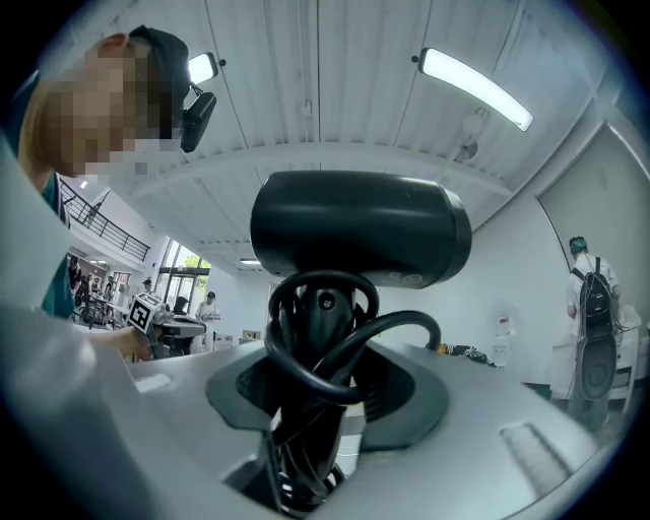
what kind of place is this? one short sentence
It's a large indoor workspace with white walls and a high white ceiling.
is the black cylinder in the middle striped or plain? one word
Plain
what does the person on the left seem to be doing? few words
holding a device with a black-and-white marker
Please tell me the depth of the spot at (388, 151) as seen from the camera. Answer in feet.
4.1
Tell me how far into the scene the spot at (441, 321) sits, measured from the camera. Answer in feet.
10.0
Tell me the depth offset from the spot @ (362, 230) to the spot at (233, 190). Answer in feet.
5.6
